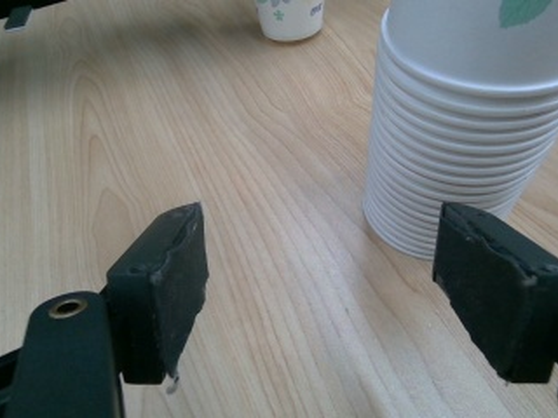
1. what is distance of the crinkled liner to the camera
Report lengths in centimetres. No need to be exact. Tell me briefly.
I can't find the crinkled liner in this picture.
2. Distance of the lone cup from the lens (centimetres)? No need to be exact. Tell me briefly.
Approximately 30 centimeters.
